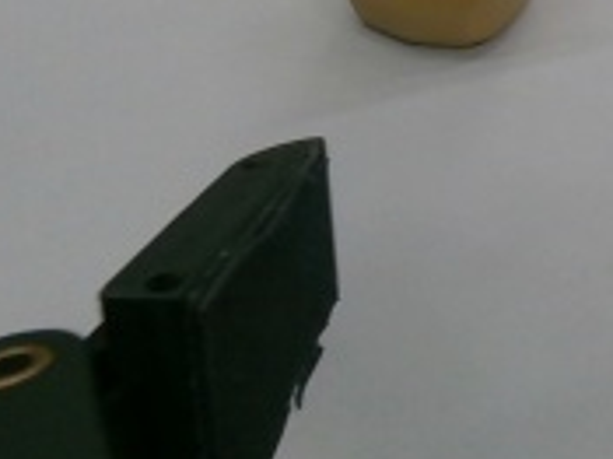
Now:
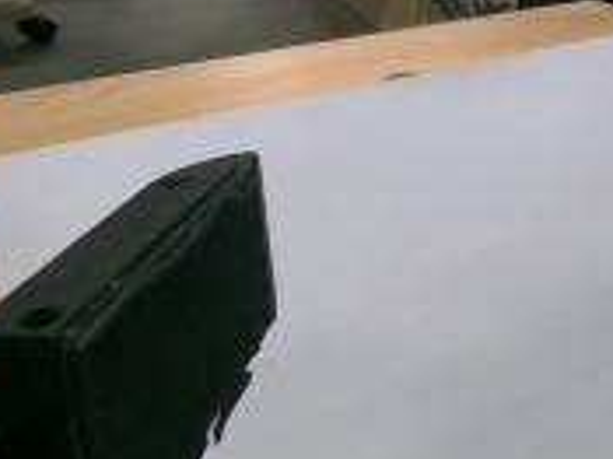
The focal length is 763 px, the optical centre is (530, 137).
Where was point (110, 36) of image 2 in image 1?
out of view
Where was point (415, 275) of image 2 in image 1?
out of view
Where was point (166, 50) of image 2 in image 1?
out of view
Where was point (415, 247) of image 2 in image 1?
out of view
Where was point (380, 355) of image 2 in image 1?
out of view
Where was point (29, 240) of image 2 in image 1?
out of view
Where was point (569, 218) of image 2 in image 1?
out of view
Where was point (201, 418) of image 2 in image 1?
on the gripper
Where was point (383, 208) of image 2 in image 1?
out of view
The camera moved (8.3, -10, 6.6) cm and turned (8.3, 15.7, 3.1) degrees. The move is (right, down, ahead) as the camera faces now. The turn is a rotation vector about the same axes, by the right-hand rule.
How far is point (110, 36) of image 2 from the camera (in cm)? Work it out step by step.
Same point in image 1: out of view, so can't triangulate
Depth ≈ 164.9 cm
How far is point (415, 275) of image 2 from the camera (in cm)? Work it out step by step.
Same point in image 1: out of view, so can't triangulate
Depth ≈ 33.3 cm
